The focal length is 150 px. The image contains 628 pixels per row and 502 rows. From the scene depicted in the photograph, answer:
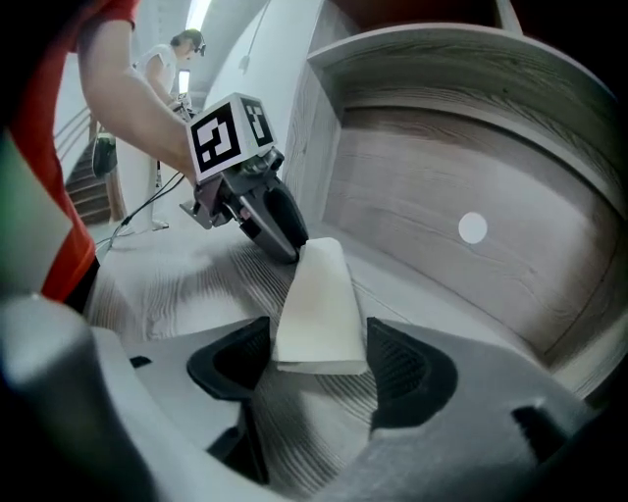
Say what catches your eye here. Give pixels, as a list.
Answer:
- small white disc (472, 229)
- person (170, 59)

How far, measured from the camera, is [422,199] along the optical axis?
0.729ft

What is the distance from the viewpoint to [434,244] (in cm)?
22.3

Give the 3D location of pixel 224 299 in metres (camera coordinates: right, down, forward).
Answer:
(-0.093, 0.053, 0.133)

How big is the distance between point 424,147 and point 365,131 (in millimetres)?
128

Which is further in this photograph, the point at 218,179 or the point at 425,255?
the point at 425,255

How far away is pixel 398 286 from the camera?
20.1 centimetres

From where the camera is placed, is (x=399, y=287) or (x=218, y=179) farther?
(x=399, y=287)

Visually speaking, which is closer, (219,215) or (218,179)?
(218,179)

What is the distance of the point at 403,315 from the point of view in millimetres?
154

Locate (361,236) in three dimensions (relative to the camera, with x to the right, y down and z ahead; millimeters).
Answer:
(104, -26, 328)

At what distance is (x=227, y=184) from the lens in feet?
0.40

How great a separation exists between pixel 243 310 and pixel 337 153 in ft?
1.20

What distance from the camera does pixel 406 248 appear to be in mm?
261

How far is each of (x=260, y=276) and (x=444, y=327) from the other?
24.1 centimetres

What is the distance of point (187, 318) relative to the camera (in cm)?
10.6

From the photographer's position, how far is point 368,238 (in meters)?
0.32

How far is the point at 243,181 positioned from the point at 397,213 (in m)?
0.26
